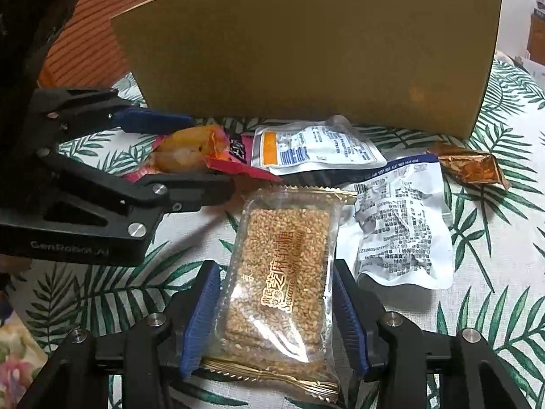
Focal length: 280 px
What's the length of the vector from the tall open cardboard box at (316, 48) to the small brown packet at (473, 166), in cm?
13.0 centimetres.
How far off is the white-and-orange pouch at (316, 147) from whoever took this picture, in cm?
16.5 centimetres.
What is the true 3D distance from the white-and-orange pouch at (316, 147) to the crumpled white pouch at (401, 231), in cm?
7.4 centimetres.
